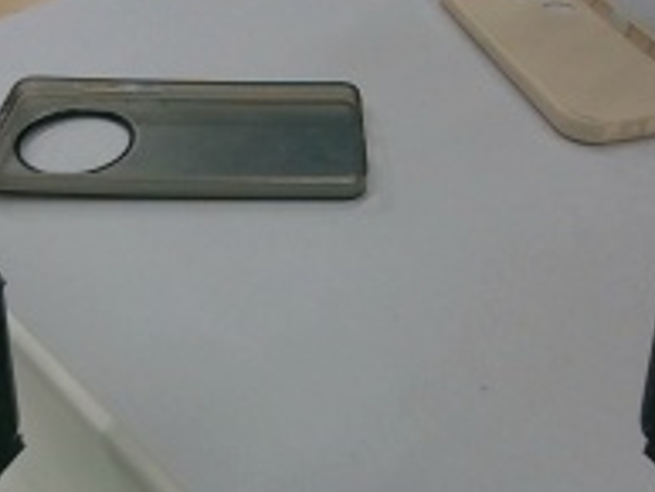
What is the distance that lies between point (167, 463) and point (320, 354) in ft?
0.201

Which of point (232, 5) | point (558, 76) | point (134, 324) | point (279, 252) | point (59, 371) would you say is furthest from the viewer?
point (232, 5)

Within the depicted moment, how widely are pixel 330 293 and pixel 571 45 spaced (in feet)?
0.742

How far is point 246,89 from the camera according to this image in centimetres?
36.2

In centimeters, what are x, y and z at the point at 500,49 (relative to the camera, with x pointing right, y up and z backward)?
(8.9, 10.2, -38.9)

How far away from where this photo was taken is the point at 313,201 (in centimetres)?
30.3

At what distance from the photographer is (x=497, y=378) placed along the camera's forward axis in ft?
0.783

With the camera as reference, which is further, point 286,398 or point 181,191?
point 181,191

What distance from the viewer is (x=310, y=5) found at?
1.455ft

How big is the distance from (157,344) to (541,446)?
0.407 feet

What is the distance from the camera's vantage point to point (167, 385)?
0.230 metres

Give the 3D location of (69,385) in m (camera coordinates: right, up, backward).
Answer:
(-0.041, -0.022, -0.113)

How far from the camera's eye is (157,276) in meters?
0.267

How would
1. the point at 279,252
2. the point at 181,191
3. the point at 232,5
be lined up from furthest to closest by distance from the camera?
the point at 232,5 → the point at 181,191 → the point at 279,252

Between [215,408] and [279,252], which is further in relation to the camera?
[279,252]

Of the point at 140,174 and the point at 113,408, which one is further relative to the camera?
the point at 140,174

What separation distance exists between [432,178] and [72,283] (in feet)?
0.502

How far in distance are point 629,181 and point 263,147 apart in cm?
15.6

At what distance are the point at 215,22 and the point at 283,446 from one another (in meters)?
0.286

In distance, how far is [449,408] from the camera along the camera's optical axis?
0.229 meters

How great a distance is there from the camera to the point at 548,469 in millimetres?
214

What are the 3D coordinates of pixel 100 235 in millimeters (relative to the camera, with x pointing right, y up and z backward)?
(-89, 4, -283)

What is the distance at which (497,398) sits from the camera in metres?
0.233
